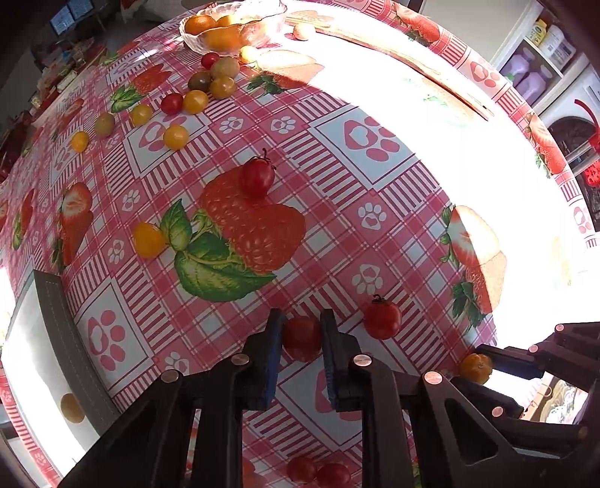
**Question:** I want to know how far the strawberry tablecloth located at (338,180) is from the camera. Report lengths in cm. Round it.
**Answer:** 14 centimeters

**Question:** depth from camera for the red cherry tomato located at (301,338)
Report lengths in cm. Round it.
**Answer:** 11 centimeters

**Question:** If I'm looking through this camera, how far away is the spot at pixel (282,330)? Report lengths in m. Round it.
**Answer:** 0.11 meters

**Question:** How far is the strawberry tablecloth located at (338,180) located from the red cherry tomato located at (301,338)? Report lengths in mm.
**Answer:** 99 millimeters

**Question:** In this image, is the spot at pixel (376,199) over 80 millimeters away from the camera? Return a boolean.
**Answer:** true

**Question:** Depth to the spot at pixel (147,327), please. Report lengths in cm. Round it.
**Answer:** 12 centimeters

